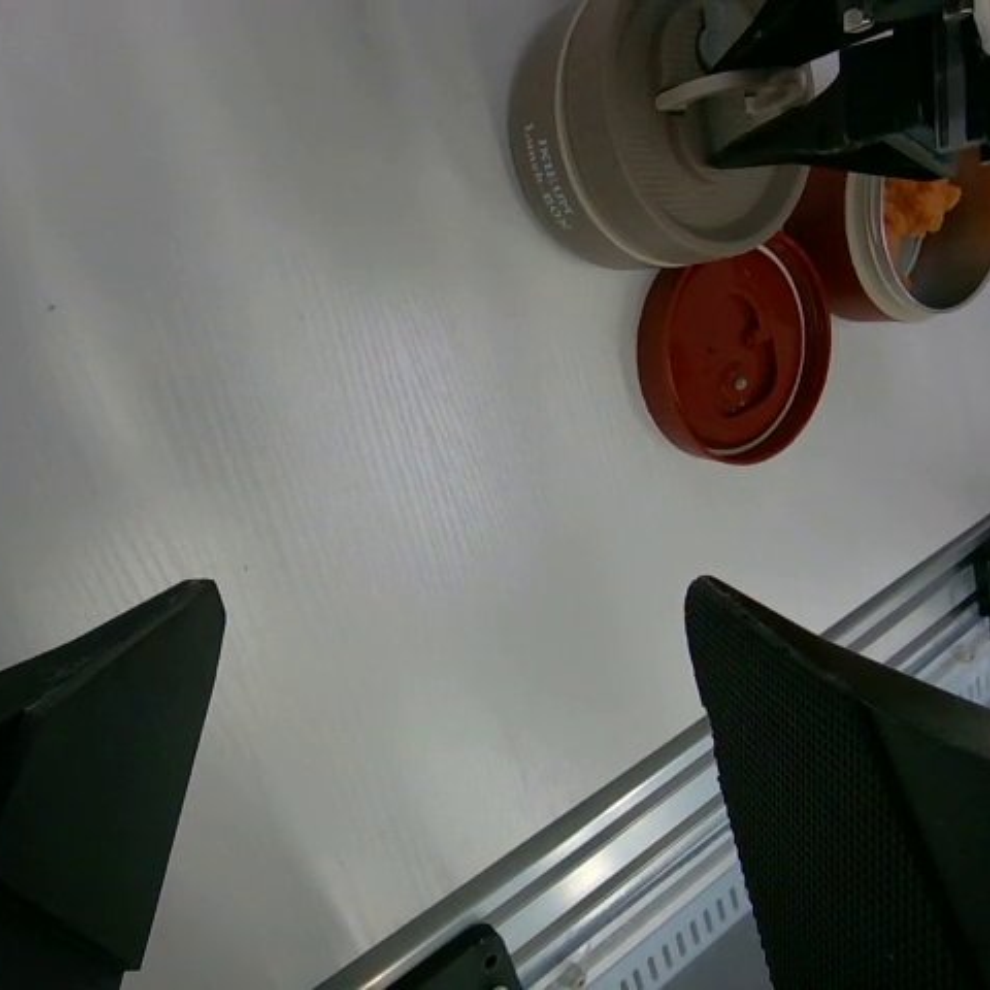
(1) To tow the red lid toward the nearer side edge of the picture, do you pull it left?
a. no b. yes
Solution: a
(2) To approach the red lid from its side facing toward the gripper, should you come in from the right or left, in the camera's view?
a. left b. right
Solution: a
